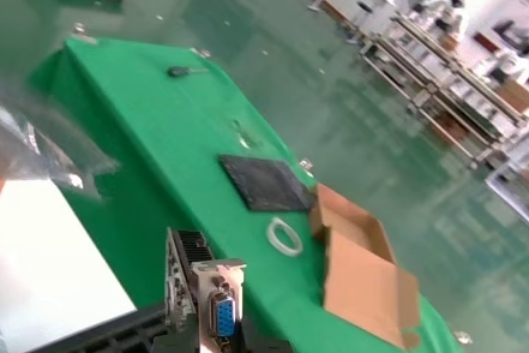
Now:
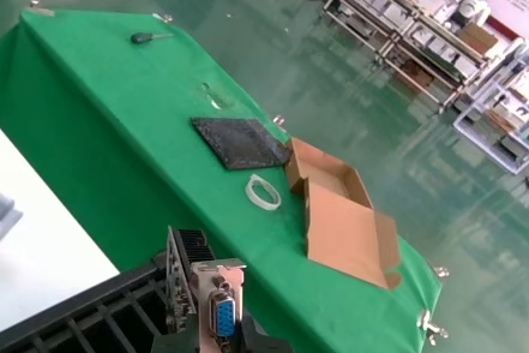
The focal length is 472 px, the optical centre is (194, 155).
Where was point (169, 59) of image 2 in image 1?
[203, 94]
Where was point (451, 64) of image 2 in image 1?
[487, 119]
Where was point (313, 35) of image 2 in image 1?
[348, 78]
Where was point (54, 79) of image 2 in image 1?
[90, 105]
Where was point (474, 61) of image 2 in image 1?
[511, 119]
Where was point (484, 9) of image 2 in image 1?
[525, 67]
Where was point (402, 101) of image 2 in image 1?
[434, 152]
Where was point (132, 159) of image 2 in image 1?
[157, 190]
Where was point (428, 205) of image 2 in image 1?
[454, 263]
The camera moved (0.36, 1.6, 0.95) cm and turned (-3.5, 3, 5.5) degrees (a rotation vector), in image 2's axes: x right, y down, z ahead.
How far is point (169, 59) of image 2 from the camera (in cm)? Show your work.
Same point in image 1: (203, 94)
Lens distortion: small
With the camera's turn undone = (203, 94) rotated by (3.5, -3, -5.5) degrees = (171, 65)
Parallax in y = 65 - 59 = 6 px, too small to triangulate
Estimated depth: about 136.5 cm
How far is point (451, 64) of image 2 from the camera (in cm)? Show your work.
Same point in image 1: (487, 119)
Lens distortion: small
With the camera's turn undone = (487, 119) rotated by (3.5, -3, -5.5) degrees = (450, 65)
Parallax in x = 450 - 451 = -1 px, too small to triangulate
Estimated depth: about 575.3 cm
